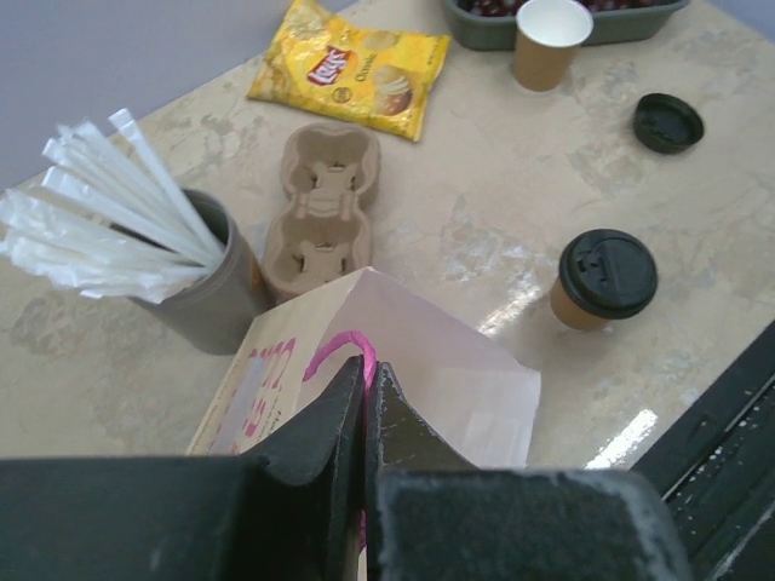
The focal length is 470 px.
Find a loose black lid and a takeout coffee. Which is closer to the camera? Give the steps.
Loose black lid: pixel (669, 122), depth ≈ 61.3 cm
Takeout coffee: pixel (602, 281), depth ≈ 42.3 cm
Comparison: 42.3 < 61.3
Closer: takeout coffee
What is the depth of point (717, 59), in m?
0.67
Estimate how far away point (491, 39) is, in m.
0.64
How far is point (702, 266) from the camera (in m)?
0.54
